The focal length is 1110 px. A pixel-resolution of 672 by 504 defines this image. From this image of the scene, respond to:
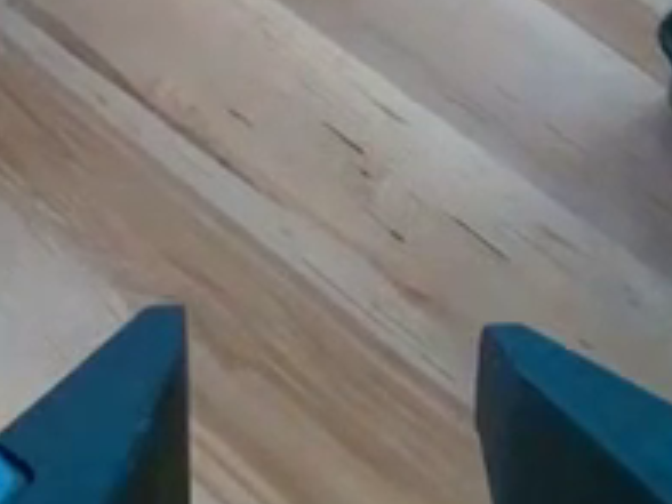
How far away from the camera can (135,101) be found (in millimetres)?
306

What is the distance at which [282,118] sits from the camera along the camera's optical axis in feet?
1.005

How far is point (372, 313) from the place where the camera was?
0.991 feet

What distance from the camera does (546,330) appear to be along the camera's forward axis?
303mm

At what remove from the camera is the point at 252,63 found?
12.10 inches

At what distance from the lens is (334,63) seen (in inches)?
12.12

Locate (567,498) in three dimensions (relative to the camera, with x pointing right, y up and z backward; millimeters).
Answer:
(17, -19, -88)

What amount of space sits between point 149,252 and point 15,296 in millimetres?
39

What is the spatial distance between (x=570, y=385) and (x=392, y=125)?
22.0 centimetres

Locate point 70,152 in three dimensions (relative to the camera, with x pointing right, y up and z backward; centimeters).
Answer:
(-7.4, 2.8, -30.4)

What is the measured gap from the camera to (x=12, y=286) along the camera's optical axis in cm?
30.0

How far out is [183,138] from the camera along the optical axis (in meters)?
0.305

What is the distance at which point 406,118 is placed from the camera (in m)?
0.307

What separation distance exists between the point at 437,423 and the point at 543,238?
0.057 m

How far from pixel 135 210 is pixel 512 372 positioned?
0.217m

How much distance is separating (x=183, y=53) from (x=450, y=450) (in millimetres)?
130

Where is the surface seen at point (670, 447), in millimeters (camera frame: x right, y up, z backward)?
(23, -14, -81)
